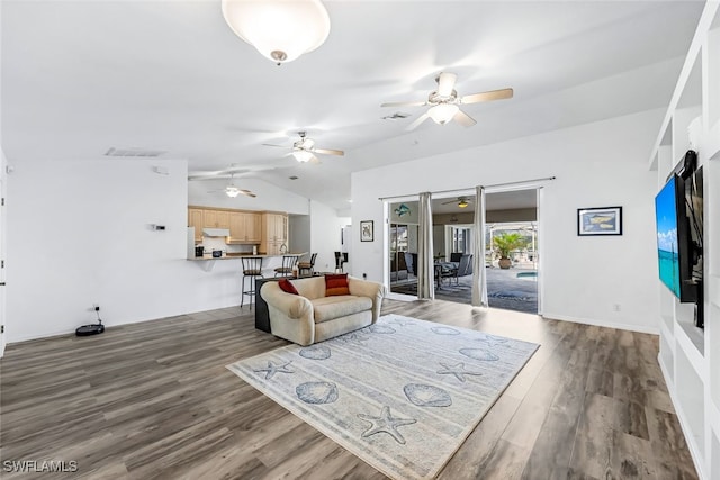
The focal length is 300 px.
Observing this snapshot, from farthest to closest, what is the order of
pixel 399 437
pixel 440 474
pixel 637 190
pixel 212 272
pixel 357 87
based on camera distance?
pixel 212 272
pixel 637 190
pixel 357 87
pixel 399 437
pixel 440 474

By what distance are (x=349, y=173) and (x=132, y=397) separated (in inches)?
263

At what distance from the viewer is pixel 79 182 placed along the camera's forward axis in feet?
15.2

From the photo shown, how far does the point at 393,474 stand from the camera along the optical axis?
174 centimetres

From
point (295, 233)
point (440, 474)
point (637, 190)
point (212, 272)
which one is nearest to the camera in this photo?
point (440, 474)

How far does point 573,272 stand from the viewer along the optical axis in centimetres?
496

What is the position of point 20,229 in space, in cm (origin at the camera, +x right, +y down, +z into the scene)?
(-469, -14, 421)

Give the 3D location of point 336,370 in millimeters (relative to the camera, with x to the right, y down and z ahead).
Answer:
(-236, 1337, 3121)

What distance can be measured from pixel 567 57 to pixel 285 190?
8202 mm

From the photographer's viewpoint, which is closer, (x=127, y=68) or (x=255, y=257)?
(x=127, y=68)

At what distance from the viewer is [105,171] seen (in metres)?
4.84

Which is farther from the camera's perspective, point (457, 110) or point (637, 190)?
point (637, 190)

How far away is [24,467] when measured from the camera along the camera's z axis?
183 cm

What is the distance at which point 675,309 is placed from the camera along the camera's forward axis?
2336 mm

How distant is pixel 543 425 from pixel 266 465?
1.93 m

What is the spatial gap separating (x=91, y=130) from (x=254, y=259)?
3581mm

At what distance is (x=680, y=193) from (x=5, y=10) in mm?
3851

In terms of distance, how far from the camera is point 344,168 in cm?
787

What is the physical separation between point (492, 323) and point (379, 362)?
2.46 metres

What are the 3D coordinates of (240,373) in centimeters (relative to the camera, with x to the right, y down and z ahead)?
(-121, 135, 307)

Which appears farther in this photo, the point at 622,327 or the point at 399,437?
the point at 622,327

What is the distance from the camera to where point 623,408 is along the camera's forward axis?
2.40 m

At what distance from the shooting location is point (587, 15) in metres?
2.40
